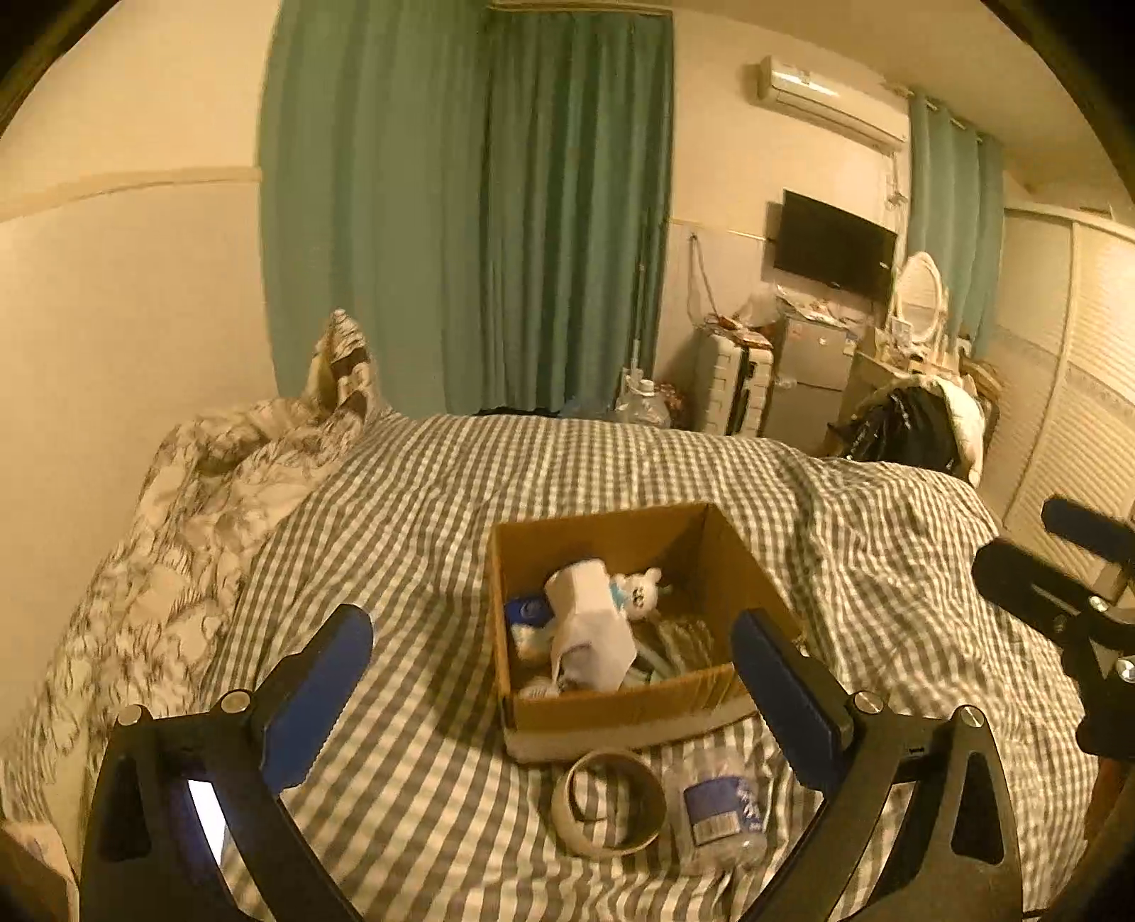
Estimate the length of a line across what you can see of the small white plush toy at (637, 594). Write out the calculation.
Actual size ≈ 4.4 cm
Edges: (634, 574), (642, 618)
Size in pixels = √((642 - 634)² + (618 - 574)²) = 45 px
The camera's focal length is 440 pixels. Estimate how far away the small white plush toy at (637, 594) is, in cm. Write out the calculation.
Depth = focal length · actual size / size in pixels = 440 · 4.4 / 45 = 43.0 cm
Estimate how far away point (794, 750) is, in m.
0.067
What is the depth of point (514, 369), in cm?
239.3
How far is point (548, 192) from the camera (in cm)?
188.3
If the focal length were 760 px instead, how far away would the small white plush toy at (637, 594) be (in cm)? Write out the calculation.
Depth = focal length · actual size / size in pixels = 760 · 4.4 / 45 = 74.3 cm
